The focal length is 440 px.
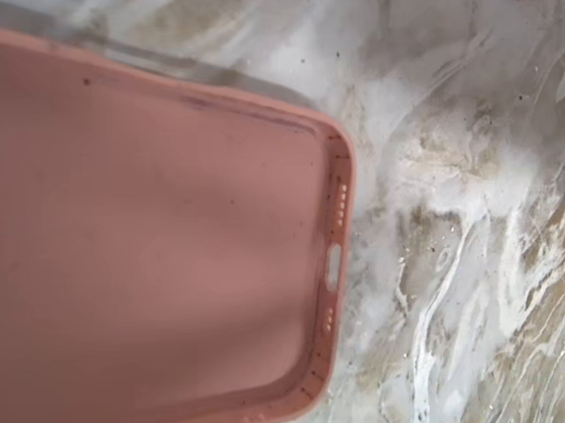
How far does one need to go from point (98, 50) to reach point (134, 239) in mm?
36

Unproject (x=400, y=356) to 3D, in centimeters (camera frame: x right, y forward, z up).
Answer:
(4.1, 14.7, -4.7)

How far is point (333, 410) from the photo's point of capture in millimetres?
133

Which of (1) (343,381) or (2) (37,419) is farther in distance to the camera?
(1) (343,381)

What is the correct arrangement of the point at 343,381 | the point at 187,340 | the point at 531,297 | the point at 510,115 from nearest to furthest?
the point at 187,340 → the point at 343,381 → the point at 510,115 → the point at 531,297

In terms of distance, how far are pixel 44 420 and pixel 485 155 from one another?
153 millimetres

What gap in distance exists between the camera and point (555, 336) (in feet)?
0.674

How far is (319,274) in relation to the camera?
0.412ft

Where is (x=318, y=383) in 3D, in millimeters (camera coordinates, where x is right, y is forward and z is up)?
(11, 125, -46)

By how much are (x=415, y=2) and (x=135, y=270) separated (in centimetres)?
10.8

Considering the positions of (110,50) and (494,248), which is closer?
(110,50)

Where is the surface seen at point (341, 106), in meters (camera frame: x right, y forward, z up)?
(0.017, 0.124, 0.027)

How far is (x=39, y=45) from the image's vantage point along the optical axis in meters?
0.086

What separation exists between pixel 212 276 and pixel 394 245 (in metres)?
0.063

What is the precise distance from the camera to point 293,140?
0.117m

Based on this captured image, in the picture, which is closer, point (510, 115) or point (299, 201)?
point (299, 201)

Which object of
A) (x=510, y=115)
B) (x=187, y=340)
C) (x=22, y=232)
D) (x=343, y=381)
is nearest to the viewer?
(x=22, y=232)

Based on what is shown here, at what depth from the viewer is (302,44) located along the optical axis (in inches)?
4.56

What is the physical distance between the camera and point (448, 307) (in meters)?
0.158

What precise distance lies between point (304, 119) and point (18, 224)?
0.223ft

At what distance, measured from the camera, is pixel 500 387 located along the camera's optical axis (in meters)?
0.183

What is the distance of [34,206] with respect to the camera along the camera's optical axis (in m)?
0.086

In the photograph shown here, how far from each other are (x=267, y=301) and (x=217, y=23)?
64 mm
